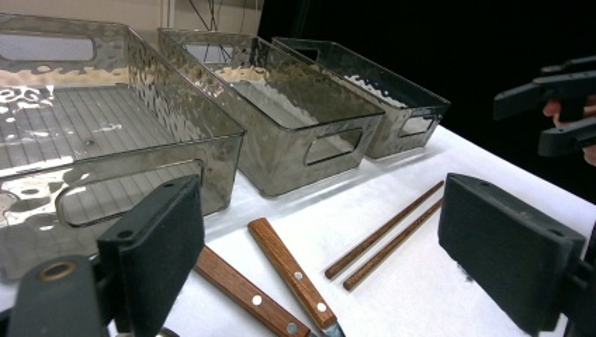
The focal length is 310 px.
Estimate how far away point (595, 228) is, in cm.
40.6
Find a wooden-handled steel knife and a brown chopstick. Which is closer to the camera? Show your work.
Wooden-handled steel knife: at (211, 267), depth ≈ 20.3 cm
Brown chopstick: at (340, 264), depth ≈ 24.0 cm
Compare the depths: 20.3 < 24.0
Closer to the camera: wooden-handled steel knife
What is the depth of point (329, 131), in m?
0.283
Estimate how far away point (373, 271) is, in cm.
24.9
